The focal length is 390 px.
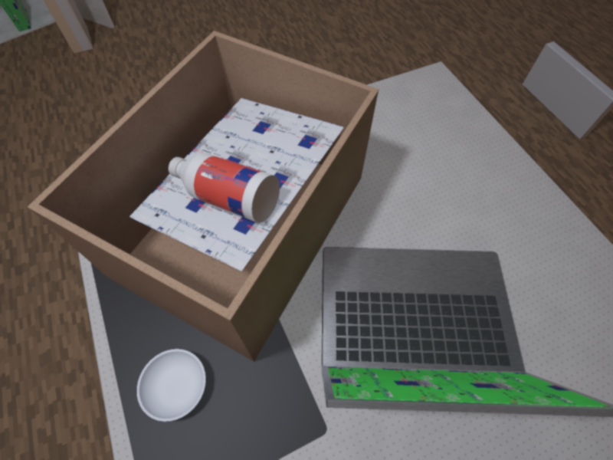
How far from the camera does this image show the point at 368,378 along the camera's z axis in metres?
0.509

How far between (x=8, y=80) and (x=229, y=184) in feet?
6.338

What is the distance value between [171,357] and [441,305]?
433 millimetres

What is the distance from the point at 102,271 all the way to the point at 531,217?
767mm

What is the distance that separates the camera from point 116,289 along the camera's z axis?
0.662 meters

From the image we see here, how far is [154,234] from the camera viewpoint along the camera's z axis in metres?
0.711

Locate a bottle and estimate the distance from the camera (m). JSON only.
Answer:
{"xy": [228, 185], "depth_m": 0.511}

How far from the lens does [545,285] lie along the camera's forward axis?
66.5 centimetres

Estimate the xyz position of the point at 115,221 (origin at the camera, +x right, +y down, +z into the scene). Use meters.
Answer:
(-0.304, -0.014, 0.621)

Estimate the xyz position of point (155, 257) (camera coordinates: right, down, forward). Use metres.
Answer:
(-0.267, 0.048, 0.688)

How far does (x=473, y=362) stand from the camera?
0.592 meters

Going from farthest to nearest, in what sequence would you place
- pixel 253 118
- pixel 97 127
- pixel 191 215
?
pixel 97 127, pixel 253 118, pixel 191 215

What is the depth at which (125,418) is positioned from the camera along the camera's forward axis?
56.4 centimetres

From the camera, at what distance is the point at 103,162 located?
1.803 ft

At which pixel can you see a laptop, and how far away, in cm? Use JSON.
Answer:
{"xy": [429, 336], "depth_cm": 60.9}

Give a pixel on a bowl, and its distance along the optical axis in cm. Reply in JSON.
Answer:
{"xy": [171, 385], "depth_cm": 58.3}

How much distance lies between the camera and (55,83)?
179.6cm

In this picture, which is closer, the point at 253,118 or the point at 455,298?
the point at 455,298

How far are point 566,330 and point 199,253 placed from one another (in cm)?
62.3

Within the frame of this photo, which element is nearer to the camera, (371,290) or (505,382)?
(505,382)
